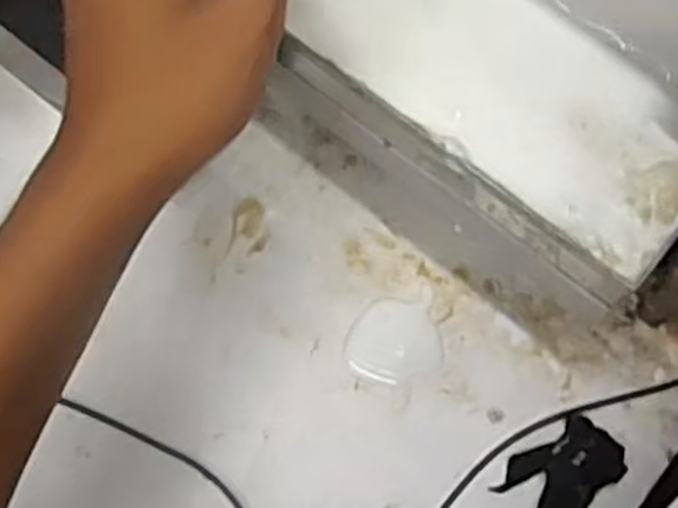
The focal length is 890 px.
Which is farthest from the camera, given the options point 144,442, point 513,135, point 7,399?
point 144,442

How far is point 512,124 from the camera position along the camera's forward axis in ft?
1.25

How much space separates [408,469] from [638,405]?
0.410 feet

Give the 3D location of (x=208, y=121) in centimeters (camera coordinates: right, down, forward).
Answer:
(-4.1, -4.1, 28.2)

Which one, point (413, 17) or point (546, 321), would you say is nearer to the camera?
point (413, 17)

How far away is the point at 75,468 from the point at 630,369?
0.29 meters

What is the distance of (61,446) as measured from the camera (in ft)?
1.45

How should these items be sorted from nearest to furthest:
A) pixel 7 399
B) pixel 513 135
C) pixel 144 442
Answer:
pixel 7 399 < pixel 513 135 < pixel 144 442

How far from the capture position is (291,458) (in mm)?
443

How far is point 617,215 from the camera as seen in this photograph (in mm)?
365

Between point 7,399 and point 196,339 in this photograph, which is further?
point 196,339

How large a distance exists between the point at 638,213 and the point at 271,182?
204 mm

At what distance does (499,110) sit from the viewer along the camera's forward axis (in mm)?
385

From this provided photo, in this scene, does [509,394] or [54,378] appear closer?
[54,378]

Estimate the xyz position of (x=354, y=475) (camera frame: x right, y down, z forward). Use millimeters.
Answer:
(8, 112, 442)

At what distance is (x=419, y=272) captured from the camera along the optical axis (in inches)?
18.81

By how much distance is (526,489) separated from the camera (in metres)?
0.44

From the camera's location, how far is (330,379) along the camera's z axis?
18.01 inches

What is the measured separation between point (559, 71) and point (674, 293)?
134 millimetres

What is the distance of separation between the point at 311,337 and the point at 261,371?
0.03 metres

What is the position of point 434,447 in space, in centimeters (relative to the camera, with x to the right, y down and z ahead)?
(4.9, 9.9, 44.7)

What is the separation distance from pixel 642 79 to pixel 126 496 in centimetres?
31.0

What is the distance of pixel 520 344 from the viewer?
463 millimetres
